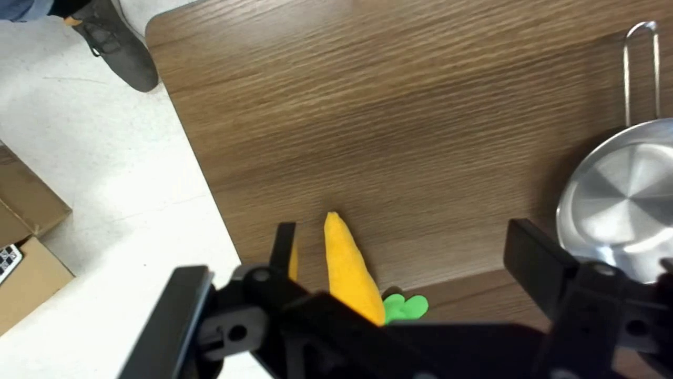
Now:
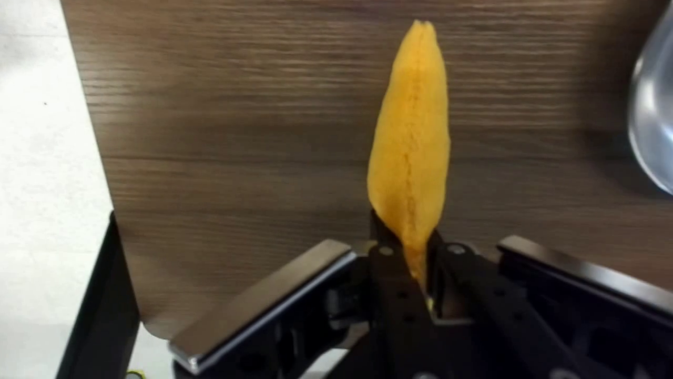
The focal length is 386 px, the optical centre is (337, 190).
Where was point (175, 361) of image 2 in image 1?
on the gripper
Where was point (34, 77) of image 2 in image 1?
[134, 249]
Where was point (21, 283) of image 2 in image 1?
out of view
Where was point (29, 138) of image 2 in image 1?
[137, 297]
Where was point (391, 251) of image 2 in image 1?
on the gripper
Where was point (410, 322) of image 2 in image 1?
on the gripper
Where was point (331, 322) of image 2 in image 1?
on the gripper
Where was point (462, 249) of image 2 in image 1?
on the gripper
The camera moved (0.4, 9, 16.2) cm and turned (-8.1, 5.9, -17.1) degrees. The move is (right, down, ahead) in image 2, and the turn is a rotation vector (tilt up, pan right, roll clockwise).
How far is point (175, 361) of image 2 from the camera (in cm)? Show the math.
In image 1: it moves with the camera, so can't triangulate
Depth by eye ≈ 8.2 cm
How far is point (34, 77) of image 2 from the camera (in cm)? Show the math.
In image 1: (134, 249)
Lens distortion: small
Corrected for the turn = (134, 249) rotated by (8.1, -5.9, 17.1) degrees = (80, 125)
Shift in y = 125 - 77 = 48 px
Pixels from centre = 125 - 190 = -65 px
Depth = (focal length · move down - pixels from centre · move ahead) / shift = (386 · 9 - (-65) · 16.2) / 48 = (3474 - (-1053)) / 48 = 4527 / 48 = 94.3 cm
